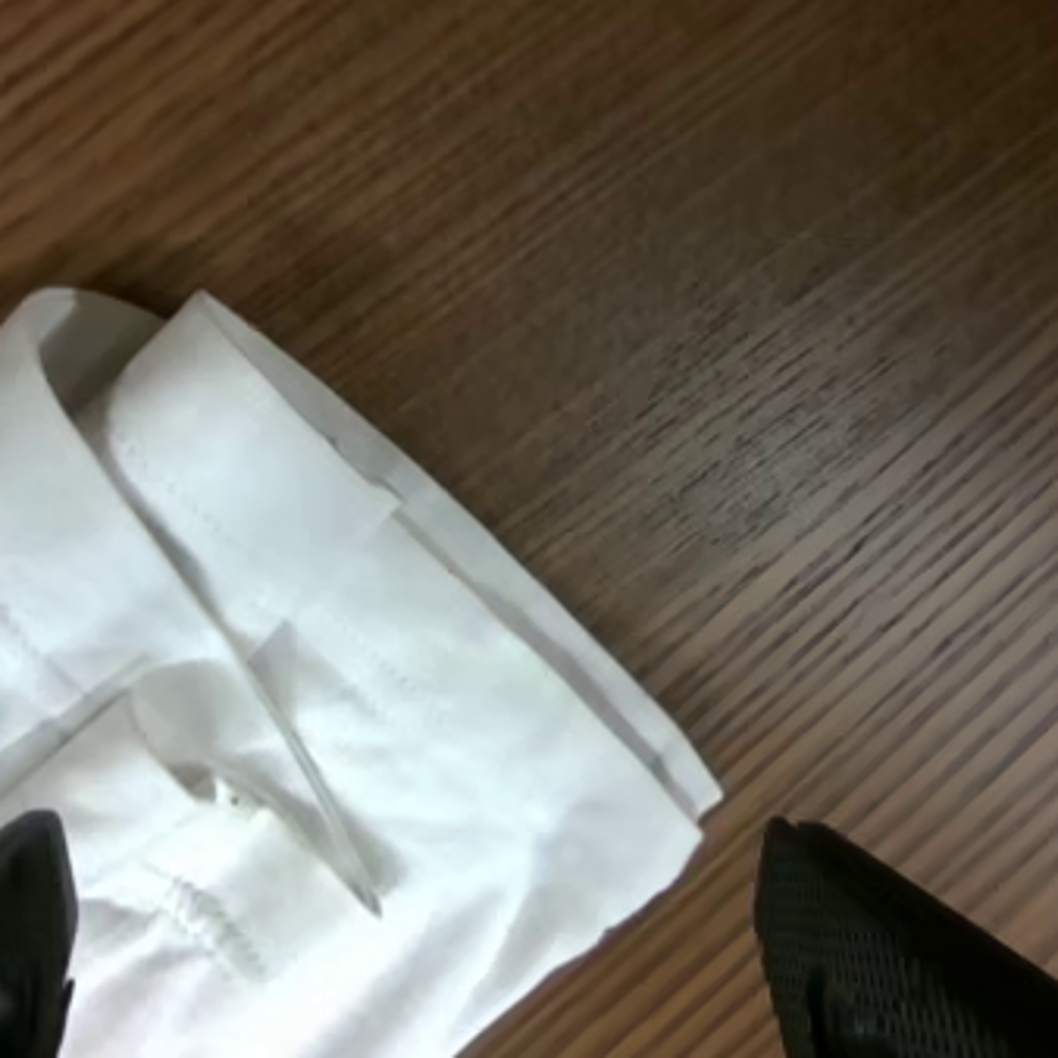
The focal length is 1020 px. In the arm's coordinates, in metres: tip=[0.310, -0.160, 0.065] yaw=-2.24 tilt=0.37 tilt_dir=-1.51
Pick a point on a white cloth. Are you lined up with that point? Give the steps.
White cloth: at (151, 618)
Where the gripper would land: (311, 626)
Error right in the image ≈ -0.024 m
Error up in the image ≈ 0.004 m
Image right, in the arm's axes = (cos(yaw), sin(yaw)) = (cos(-2.24), sin(-2.24)) = (-0.620, -0.784)
Image up, in the arm's axes = (-sin(yaw), cos(yaw)) = (0.784, -0.620)
Move = error right * image right + error up * image up = -0.024 * (-0.620, -0.784) + 0.004 * (0.784, -0.620) = (0.018, 0.016) m
New position = tip + move = (0.310, -0.160) + (0.018, 0.016) = (0.328, -0.144) m
Length of the move = sqrt(0.018^2 + 0.016^2) = 0.024 m
Lined up (within 0.02 m)? 0.024 >= 0.02, so no
